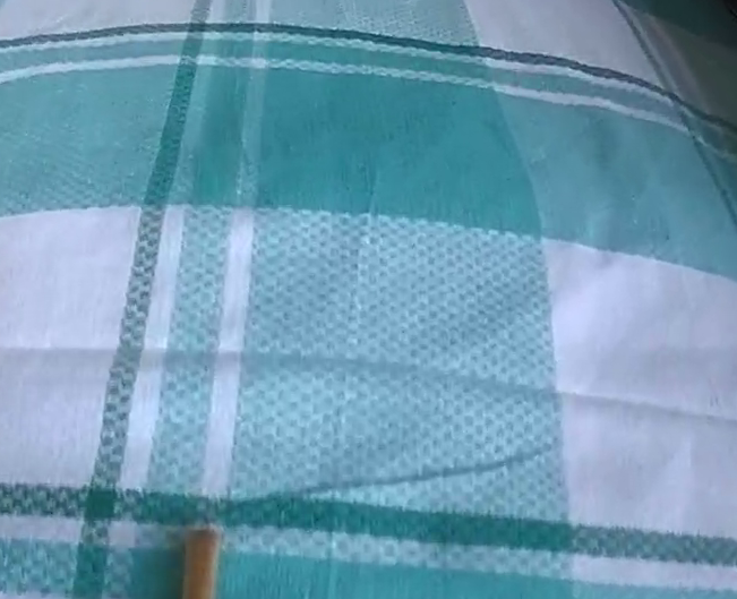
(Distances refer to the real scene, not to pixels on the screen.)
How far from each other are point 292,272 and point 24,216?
0.072 m

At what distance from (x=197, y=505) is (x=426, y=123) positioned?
13.4cm

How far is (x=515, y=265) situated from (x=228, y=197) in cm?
7.5

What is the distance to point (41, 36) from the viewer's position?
0.726 ft

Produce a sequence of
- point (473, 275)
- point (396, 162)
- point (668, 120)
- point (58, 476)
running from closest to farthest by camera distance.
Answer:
point (58, 476) < point (473, 275) < point (396, 162) < point (668, 120)

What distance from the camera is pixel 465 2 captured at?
0.263 meters

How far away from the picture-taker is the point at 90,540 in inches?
4.75

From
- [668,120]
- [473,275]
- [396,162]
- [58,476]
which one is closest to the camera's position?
[58,476]

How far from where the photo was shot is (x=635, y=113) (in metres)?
0.237

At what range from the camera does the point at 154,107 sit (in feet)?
0.652

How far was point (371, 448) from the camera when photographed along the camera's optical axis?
0.466ft

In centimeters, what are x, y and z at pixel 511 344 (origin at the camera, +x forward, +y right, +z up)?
(16.4, 3.4, -0.9)

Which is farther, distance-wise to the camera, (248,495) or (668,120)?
(668,120)

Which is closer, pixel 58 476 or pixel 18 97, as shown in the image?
pixel 58 476

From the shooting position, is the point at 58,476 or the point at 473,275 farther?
the point at 473,275

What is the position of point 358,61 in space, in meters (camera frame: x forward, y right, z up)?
(0.224, 0.001, 0.080)

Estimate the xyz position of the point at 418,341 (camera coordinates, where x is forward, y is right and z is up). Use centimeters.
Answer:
(16.0, 1.1, -0.9)

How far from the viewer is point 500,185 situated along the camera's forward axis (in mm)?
197

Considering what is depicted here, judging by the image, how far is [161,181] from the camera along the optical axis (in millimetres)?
179

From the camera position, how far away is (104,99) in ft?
0.656

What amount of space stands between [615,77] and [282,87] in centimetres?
12.9

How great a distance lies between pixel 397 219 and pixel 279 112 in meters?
0.051

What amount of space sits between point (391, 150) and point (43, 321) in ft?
0.348
